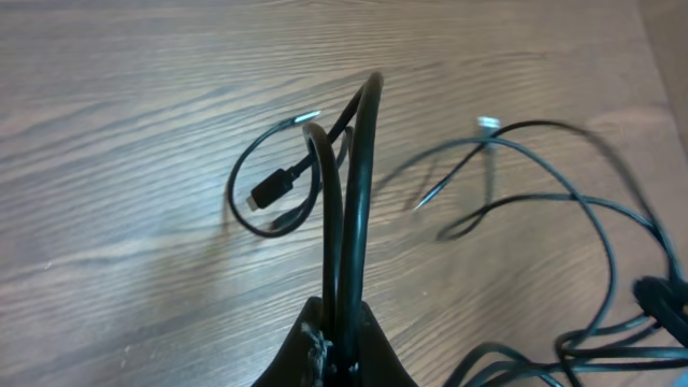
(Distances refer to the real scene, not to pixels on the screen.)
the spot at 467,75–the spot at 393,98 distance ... 0.121 m
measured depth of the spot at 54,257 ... 0.266 m
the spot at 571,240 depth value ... 0.487 m
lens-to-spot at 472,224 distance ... 0.424 m
